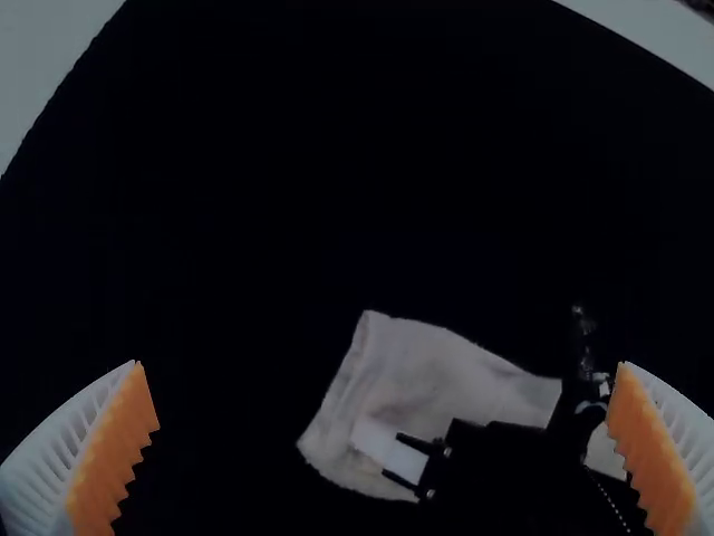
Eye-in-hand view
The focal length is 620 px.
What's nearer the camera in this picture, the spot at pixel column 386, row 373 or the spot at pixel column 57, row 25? the spot at pixel column 386, row 373
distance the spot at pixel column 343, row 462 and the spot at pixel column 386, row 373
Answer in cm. 6 cm
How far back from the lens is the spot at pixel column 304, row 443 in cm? 35 cm
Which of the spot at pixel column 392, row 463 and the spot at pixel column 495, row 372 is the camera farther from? the spot at pixel column 495, row 372
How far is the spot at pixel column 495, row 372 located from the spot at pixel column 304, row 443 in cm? 13 cm
